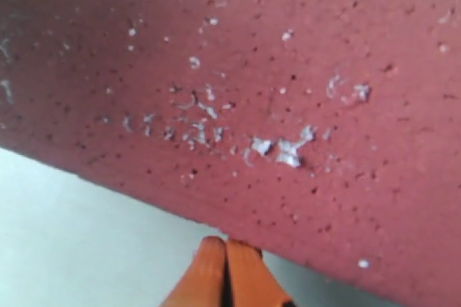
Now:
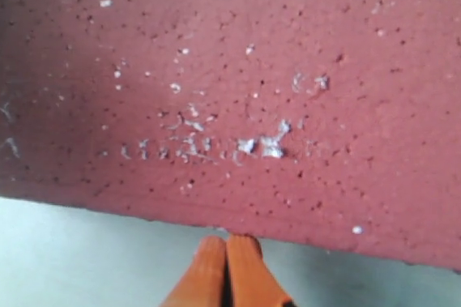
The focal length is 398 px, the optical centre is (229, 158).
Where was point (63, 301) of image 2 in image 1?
[76, 221]
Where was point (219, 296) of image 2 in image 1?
on the gripper
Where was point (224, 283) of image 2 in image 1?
on the gripper
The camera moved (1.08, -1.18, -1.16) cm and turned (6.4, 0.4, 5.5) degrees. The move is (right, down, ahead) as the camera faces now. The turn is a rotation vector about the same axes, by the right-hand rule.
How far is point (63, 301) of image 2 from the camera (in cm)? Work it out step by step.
Same point in image 1: (76, 221)
Lens distortion: small
With the camera's turn undone = (76, 221) rotated by (-6.4, -0.4, -5.5) degrees = (78, 283)
Parallax in y = 283 - 301 = -18 px
Pixels from centre = 283 - 158 = 125 px
Depth = (focal length * move down - pixels from centre * move ahead) / parallax = (398 * (-1.18) - 125 * (-1.16)) / (-18) = (-469.64 - (-145)) / (-18) = -324.64 / (-18) = 18.0 cm
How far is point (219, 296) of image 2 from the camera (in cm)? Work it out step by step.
Same point in image 1: it moves with the camera, so can't triangulate
Depth ~ 8.4 cm
